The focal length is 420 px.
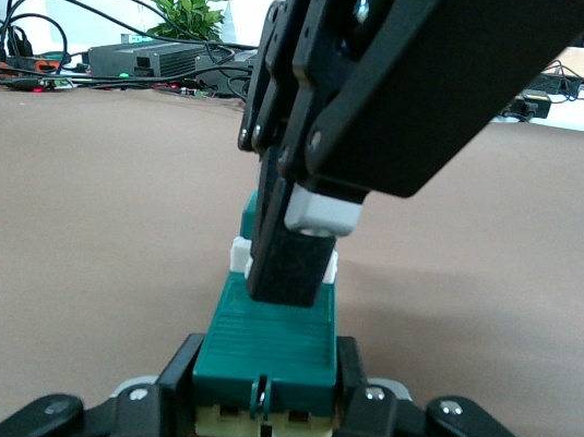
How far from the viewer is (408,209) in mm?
308

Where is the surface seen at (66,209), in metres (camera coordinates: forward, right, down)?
(0.283, -0.149, -0.006)

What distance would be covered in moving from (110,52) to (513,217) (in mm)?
644

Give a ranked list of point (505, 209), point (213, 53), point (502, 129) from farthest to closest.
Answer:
point (213, 53) > point (502, 129) > point (505, 209)

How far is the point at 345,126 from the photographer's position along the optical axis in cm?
9.6

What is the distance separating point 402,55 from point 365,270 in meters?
0.163

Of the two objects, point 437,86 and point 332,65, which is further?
point 332,65

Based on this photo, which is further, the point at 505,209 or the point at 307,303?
the point at 505,209

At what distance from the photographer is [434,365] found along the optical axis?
6.76 inches

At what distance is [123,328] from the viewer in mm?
184

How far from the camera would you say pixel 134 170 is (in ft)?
1.158

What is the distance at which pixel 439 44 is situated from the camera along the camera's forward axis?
0.080m

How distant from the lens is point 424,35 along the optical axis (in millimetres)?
79

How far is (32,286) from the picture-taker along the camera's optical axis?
0.208 meters

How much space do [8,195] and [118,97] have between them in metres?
0.342

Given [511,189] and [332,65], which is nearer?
[332,65]

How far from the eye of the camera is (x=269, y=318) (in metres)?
0.147

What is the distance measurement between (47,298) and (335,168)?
165 millimetres

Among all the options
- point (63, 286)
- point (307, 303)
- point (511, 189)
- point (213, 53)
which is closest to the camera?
point (307, 303)

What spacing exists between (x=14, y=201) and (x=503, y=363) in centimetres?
30.8

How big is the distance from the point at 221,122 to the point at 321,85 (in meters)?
0.408

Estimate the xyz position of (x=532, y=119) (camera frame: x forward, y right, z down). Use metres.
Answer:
(0.673, 0.392, -0.162)

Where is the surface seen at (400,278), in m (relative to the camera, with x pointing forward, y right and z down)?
(0.228, 0.059, 0.033)
